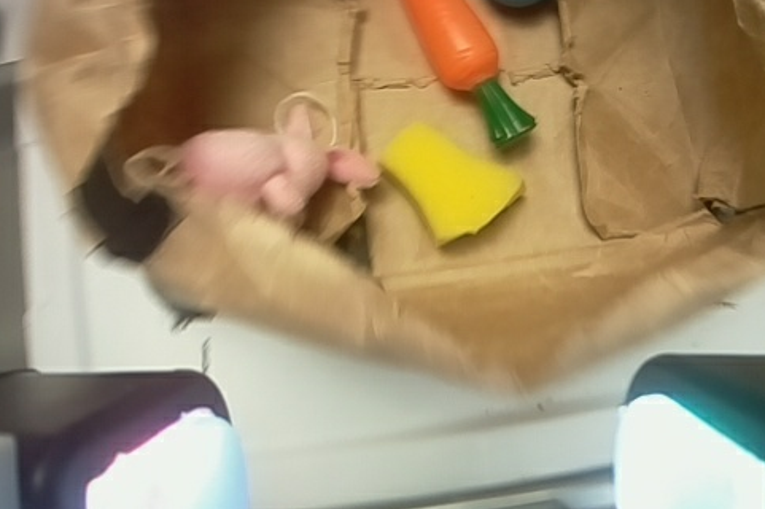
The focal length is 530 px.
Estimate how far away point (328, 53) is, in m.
0.252
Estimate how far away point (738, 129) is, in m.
0.218
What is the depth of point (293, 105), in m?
0.249
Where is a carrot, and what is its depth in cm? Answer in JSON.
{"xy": [457, 45], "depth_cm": 23.2}
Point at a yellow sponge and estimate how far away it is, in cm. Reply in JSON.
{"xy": [460, 190], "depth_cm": 22.3}
